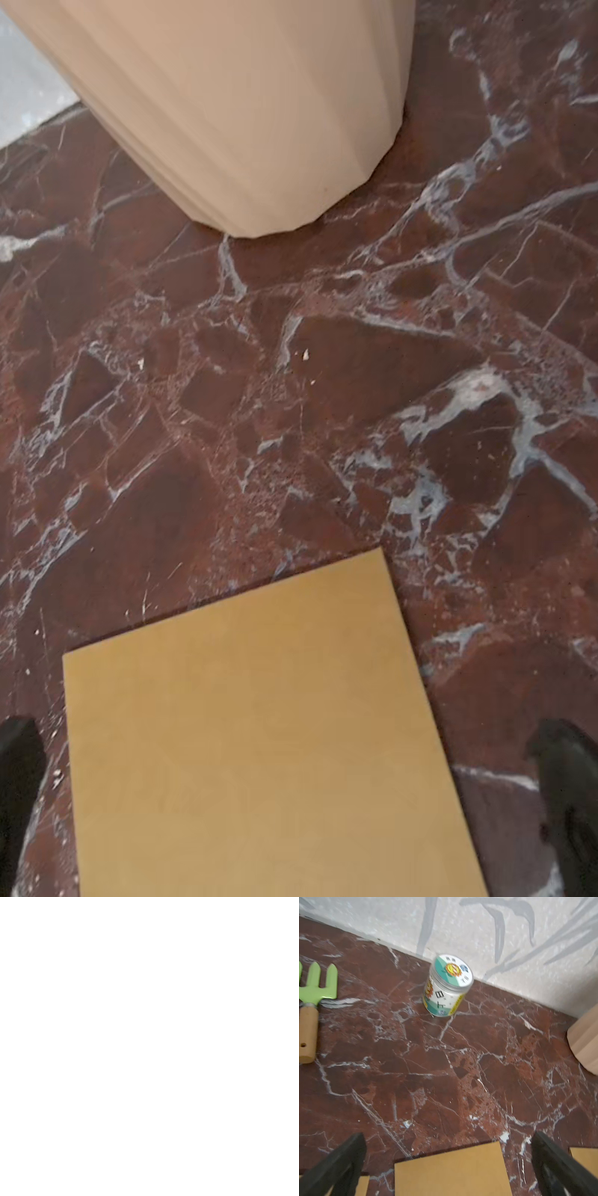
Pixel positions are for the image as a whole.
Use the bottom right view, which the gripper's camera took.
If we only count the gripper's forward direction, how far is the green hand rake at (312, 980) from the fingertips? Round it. 10 inches more.
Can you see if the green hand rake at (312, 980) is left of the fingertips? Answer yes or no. yes
